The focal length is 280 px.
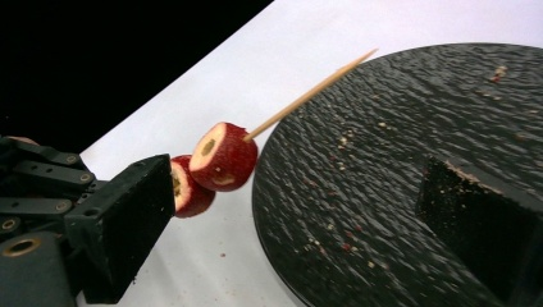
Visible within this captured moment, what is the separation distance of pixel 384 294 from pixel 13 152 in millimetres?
217

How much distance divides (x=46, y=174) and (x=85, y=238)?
0.136 m

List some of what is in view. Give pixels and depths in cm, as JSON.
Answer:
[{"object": "plate", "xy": [397, 159], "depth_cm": 17.9}]

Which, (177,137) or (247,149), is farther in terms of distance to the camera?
(177,137)

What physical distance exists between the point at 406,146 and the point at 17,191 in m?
0.239

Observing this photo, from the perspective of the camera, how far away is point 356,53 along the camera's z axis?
0.296 metres

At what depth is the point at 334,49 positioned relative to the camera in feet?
1.052

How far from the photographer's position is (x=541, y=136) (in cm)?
14.6

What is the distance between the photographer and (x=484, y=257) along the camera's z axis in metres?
0.070

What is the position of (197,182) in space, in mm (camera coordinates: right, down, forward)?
(-33, 13, 125)

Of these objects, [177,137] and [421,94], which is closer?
[421,94]

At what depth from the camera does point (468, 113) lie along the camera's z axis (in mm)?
175

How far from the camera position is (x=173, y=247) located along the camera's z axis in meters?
0.227

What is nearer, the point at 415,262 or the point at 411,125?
the point at 415,262

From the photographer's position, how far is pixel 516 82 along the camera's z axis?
16.8 cm

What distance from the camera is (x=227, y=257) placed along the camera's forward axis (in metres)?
0.198

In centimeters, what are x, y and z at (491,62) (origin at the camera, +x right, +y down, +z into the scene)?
(14.7, -6.1, 18.4)

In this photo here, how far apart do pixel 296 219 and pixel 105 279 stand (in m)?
0.125
